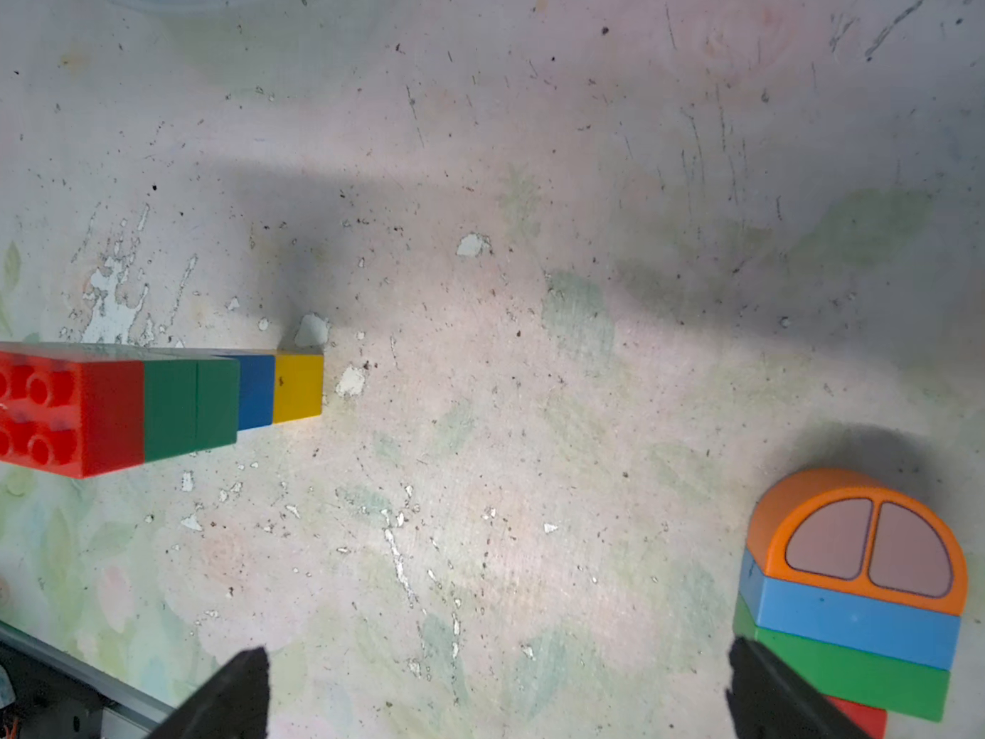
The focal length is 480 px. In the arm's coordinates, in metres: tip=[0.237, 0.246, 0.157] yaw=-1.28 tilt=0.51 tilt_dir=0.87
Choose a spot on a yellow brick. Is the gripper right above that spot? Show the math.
Yellow brick: at (298, 390)
Spot straight below the gripper: (576, 490)
Offset right in the picture ≈ -0.139 m
Offset up in the picture ≈ 0.044 m
Picture right, in the arm's axes = (cos(yaw), sin(yaw)) = (cos(-1.28), sin(-1.28)) = (0.287, -0.958)
Picture up, in the arm's axes = (-sin(yaw), cos(yaw)) = (0.958, 0.287)
Move = offset right × picture right + offset up × picture up = -0.139 × (0.287, -0.958) + 0.044 × (0.958, 0.287) = (0.002, 0.146) m
New position = tip + move = (0.237, 0.246) + (0.002, 0.146) = (0.239, 0.392) m
Length of the move = √(0.002² + 0.146²) = 0.146 m
Lined up (within 0.02 m)? 0.146 ≥ 0.02, so no
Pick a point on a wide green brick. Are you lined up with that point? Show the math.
Wide green brick: at (217, 372)
Spot straight below the gripper: (576, 490)
Offset right in the picture ≈ -0.123 m
Offset up in the picture ≈ 0.053 m
Picture right, in the arm's axes = (cos(yaw), sin(yaw)) = (cos(-1.28), sin(-1.28)) = (0.287, -0.958)
Picture up, in the arm's axes = (-sin(yaw), cos(yaw)) = (0.958, 0.287)
Move = offset right × picture right + offset up × picture up = -0.123 × (0.287, -0.958) + 0.053 × (0.958, 0.287) = (0.015, 0.133) m
New position = tip + move = (0.237, 0.246) + (0.015, 0.133) = (0.252, 0.379) m
Length of the move = √(0.015² + 0.133²) = 0.134 m
Lined up (within 0.02 m)? 0.134 ≥ 0.02, so no
